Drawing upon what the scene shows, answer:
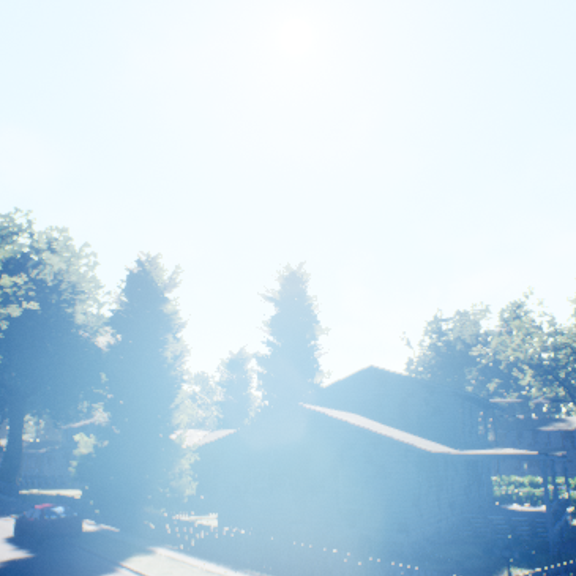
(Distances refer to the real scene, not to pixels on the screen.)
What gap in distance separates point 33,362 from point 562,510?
48065 millimetres

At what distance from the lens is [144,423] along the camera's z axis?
28121 mm

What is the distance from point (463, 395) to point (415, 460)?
9.51 meters

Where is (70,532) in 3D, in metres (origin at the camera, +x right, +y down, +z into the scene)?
(-10.23, 11.61, 22.63)

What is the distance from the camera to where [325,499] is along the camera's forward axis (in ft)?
75.0

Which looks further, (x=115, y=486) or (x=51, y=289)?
(x=51, y=289)

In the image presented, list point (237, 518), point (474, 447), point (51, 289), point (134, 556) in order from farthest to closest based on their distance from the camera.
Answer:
1. point (51, 289)
2. point (474, 447)
3. point (237, 518)
4. point (134, 556)

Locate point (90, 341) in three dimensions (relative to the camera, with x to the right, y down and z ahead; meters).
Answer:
(-22.26, 6.42, 55.99)

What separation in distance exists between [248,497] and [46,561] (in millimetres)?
9632

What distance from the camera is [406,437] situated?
23.6 metres

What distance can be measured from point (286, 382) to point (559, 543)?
103 ft

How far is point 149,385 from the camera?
89.2ft

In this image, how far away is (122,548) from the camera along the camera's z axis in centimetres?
2124

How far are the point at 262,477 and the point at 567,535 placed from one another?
57.9ft

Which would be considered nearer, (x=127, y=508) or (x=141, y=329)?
(x=127, y=508)

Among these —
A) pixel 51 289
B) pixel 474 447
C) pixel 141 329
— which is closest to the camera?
pixel 474 447

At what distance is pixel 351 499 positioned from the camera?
32272mm

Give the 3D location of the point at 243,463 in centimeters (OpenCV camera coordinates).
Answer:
(-233, 931, 2567)

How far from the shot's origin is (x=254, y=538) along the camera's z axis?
1808 centimetres

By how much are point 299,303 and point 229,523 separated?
32.1 metres

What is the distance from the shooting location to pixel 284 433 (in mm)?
24967

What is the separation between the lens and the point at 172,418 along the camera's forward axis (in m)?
26.8

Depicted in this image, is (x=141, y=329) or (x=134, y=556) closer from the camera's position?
(x=134, y=556)
